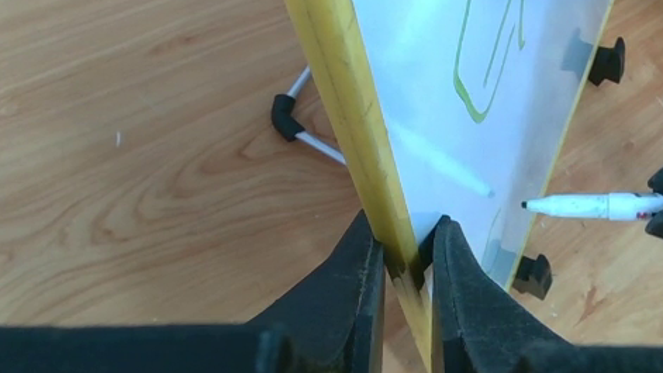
If you stood where the camera is, facing the same way, which way, left or right, would you turn your head to look straight at the marker @ (617, 204)? -> right
Would a small move of the gripper to the camera's right take it farther from the marker @ (617, 204)? -> no
